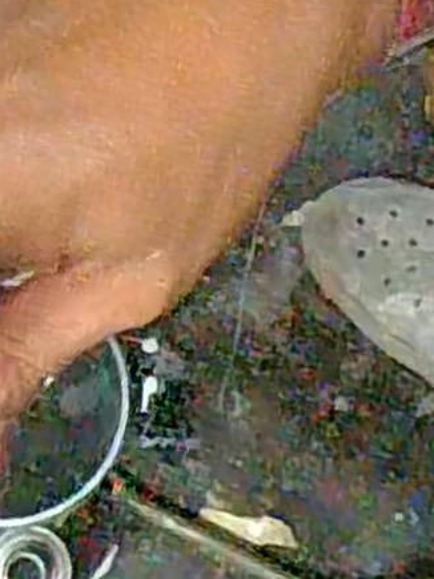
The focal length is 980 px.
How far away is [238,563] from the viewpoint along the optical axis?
71.4 cm

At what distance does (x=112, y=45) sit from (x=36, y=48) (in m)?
0.017

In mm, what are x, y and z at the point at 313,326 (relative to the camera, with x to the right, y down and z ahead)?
(72, 26, 763)

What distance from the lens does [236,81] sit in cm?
19.4

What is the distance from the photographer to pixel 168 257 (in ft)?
0.681

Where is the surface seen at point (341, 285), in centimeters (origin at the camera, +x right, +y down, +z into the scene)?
(9.1, -0.5, 75.0)

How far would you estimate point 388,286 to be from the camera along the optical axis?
723 mm

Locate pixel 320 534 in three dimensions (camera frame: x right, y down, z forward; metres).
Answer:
(0.070, 0.170, 0.734)

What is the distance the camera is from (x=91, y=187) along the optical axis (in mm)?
192

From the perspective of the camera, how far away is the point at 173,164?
194 mm

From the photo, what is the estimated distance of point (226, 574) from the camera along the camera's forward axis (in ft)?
2.338

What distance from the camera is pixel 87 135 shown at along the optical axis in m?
0.190

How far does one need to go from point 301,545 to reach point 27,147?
1.918 feet

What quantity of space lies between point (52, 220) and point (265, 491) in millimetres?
572

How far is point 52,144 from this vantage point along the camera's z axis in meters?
0.190

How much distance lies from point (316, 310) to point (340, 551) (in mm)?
169
